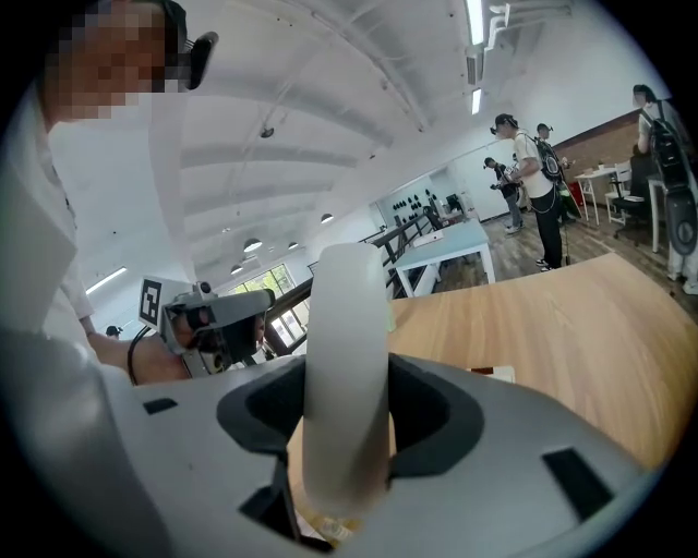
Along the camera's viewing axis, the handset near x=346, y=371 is 0.08 m out.
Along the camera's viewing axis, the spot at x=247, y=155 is 2.58 m out.
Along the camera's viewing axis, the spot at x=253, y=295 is 0.17 m out.
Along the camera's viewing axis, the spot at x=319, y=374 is 0.08 m out.
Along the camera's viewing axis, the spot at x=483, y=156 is 3.26 m out.
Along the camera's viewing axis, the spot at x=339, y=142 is 3.77 m out.
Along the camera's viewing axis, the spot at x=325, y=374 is 0.08 m out.
